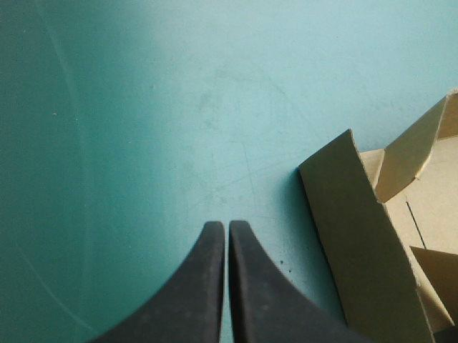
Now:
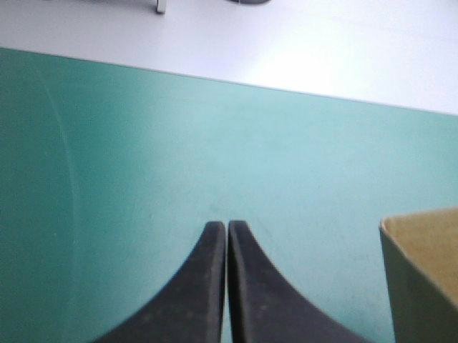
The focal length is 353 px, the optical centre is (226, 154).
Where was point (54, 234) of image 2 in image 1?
[50, 122]
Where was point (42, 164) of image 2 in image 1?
[20, 49]
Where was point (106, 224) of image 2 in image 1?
[104, 106]
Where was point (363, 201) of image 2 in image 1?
[386, 51]
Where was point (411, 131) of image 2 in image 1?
out of view
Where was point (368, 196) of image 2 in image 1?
[391, 45]
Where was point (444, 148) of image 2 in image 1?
out of view
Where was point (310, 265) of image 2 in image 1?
[326, 126]
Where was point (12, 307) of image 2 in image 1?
[24, 195]
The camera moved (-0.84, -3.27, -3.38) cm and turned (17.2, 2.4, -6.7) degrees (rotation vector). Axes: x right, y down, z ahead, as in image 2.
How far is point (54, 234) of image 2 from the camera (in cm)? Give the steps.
Same point in image 1: (50, 122)
Lens distortion: small
Without the rotation = (50, 122) rotated by (-17.2, -2.4, 6.7) degrees = (28, 207)
Shift in y = 207 - 234 = -27 px
Pixels from centre = 207 - 154 = 53 px
Depth = (focal length * move down - pixels from centre * move ahead) / shift = (353 * (-3.27) - 53 * (-3.38)) / (-27) = (-1154.31 - (-179.14)) / (-27) = -975.17 / (-27) = 36.1 cm
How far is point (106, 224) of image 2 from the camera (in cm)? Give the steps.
Same point in image 1: (104, 106)
Lens distortion: small
Without the rotation = (104, 106) rotated by (-17.2, -2.4, 6.7) degrees = (88, 198)
Shift in y = 198 - 224 = -26 px
Pixels from centre = 198 - 154 = 44 px
Depth = (focal length * move down - pixels from centre * move ahead) / shift = (353 * (-3.27) - 44 * (-3.38)) / (-26) = (-1154.31 - (-148.72)) / (-26) = -1005.59 / (-26) = 38.7 cm
